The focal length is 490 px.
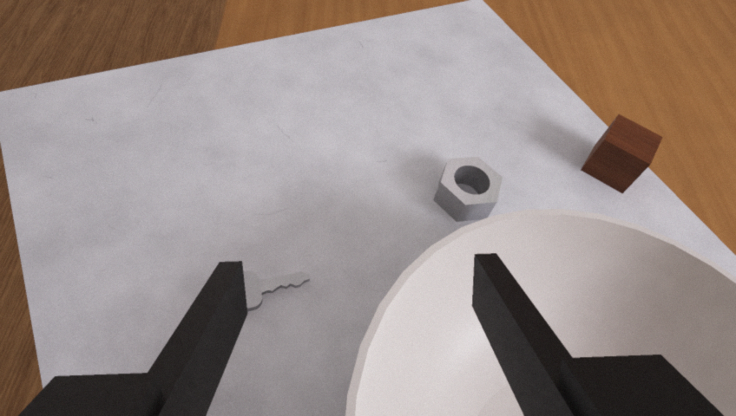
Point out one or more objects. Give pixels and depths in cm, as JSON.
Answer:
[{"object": "key", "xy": [269, 286], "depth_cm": 23.3}, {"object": "nut", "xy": [473, 178], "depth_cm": 28.5}, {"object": "cube", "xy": [621, 153], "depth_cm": 28.7}]

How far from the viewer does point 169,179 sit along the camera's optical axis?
264 mm

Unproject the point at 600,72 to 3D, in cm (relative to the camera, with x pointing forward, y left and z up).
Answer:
(37.5, -17.7, 10.4)

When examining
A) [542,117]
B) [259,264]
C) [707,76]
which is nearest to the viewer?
[259,264]

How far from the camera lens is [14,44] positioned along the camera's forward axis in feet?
3.96

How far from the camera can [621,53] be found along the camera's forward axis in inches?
15.49

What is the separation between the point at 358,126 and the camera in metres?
0.31

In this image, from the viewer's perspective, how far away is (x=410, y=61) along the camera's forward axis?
34.9 cm

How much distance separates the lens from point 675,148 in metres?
0.34

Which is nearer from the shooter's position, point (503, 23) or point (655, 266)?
point (655, 266)

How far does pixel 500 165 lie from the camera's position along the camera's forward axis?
303 mm

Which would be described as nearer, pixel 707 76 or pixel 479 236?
pixel 479 236

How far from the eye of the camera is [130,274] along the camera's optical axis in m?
0.23

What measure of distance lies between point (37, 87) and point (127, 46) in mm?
1115

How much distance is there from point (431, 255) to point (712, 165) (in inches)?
10.10

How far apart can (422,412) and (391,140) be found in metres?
0.16

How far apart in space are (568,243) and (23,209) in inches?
10.31

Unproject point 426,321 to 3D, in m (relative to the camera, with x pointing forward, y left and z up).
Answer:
(0.209, -0.025, -0.049)
